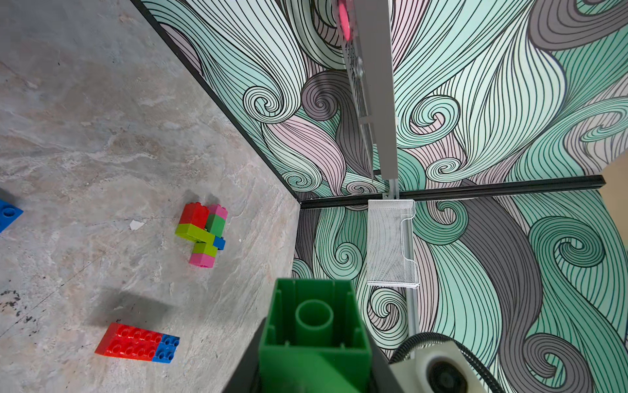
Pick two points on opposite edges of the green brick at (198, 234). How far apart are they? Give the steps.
True size: about 7.0 cm
Edge pixels: (177, 227), (213, 240)
Size in pixels = sqrt((213 - 177)^2 + (240 - 227)^2) = 38 px
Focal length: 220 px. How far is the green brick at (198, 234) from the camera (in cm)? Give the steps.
Depth = focal length * true size / size in pixels = 220 * 7.0 / 38 = 40.5 cm
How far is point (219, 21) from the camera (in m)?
0.425
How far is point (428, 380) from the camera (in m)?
0.141
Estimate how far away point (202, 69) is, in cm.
51.0
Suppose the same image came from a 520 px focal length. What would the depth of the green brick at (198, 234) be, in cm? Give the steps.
Depth = focal length * true size / size in pixels = 520 * 7.0 / 38 = 95.8 cm
